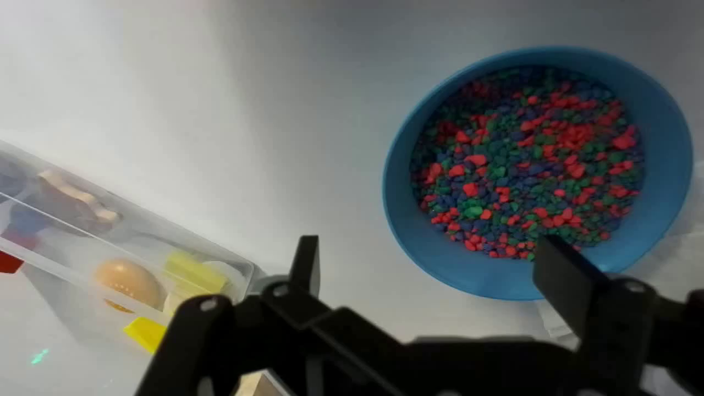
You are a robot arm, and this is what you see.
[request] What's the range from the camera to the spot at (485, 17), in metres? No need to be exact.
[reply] 0.26 m
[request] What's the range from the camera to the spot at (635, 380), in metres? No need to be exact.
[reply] 0.07 m
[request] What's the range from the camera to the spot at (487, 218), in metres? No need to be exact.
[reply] 0.33 m
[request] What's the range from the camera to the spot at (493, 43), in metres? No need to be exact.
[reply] 0.26 m
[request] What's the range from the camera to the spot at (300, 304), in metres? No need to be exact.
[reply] 0.11 m
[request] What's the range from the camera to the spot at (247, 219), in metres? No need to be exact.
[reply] 0.38 m
